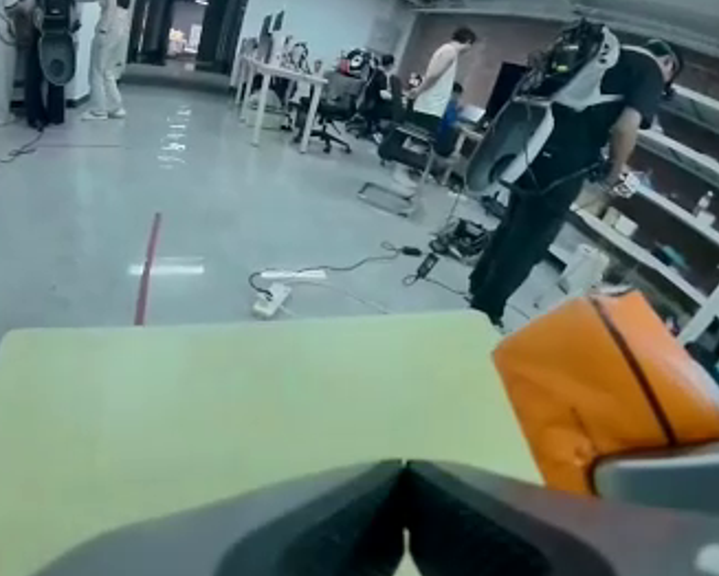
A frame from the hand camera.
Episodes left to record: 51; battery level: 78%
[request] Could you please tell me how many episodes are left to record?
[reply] 51 episodes
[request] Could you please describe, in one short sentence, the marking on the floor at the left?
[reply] There is a straight red line on the floor.
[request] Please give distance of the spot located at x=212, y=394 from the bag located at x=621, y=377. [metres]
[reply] 0.48 m
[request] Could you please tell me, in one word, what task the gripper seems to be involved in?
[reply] Manipulation
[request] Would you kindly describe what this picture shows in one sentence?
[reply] A gripper is held over a pale yellow-green surface with an orange object at its right, while several people stand or sit in a workspace with desks and shelves behind it.
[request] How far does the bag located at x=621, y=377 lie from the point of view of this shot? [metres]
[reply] 0.12 m
